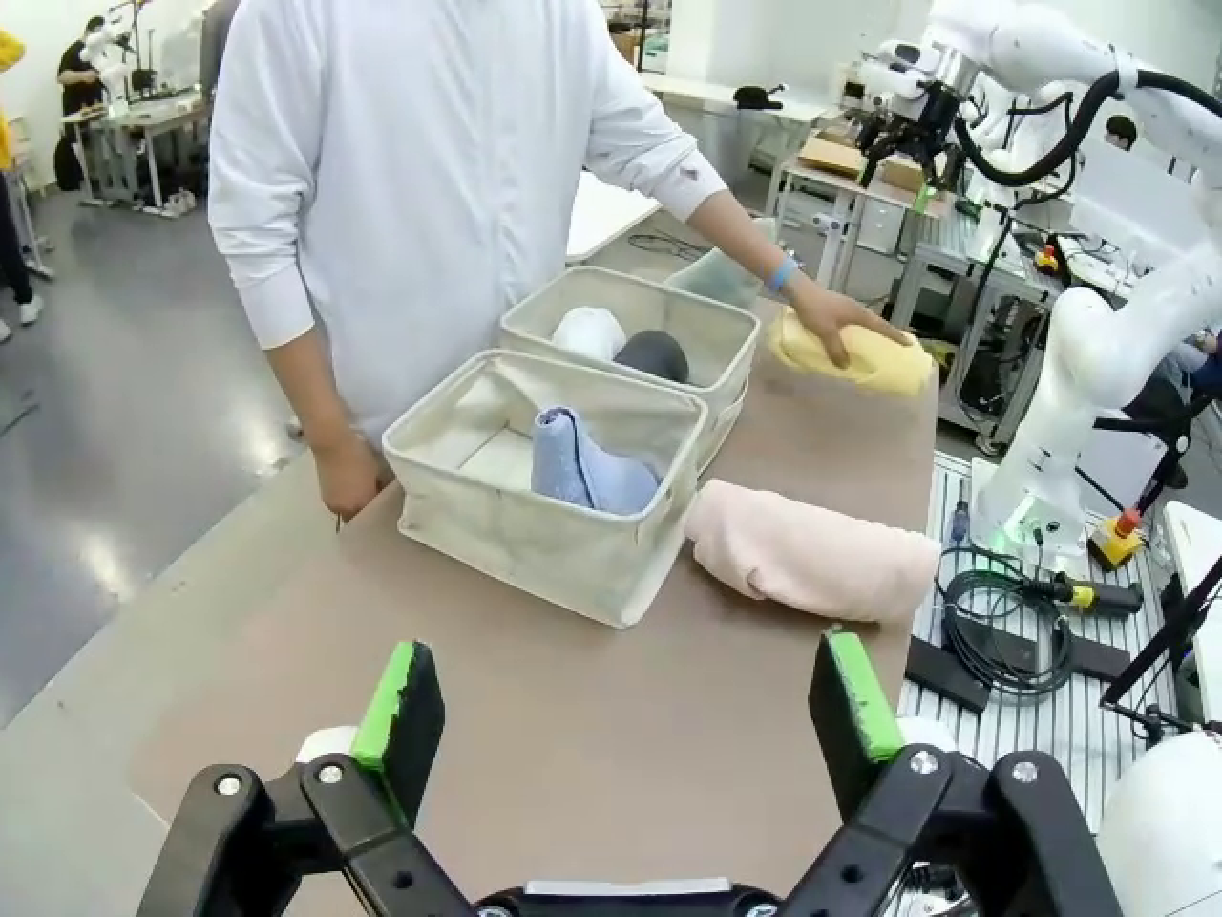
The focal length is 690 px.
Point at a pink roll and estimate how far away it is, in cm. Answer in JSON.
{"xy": [812, 551], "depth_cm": 63.9}
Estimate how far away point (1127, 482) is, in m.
1.913
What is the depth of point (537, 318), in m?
0.893
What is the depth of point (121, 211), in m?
3.823
